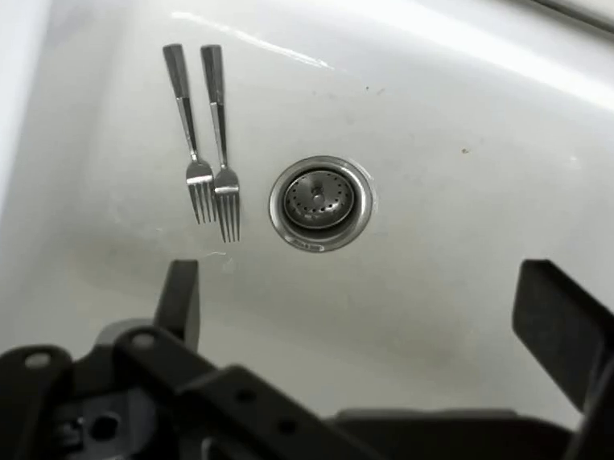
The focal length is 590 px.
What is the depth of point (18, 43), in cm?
40.3
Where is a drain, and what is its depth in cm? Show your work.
Location: (319, 201)
Opposite edges: (269, 204), (371, 204)
Size in the image = 371 - 269 = 102 px
Real size ≈ 11.2 cm
Depth = focal length * real size / size in the image = 590 * 11.2 / 102 = 64.8 cm
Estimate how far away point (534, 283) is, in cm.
15.0
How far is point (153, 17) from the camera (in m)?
0.579
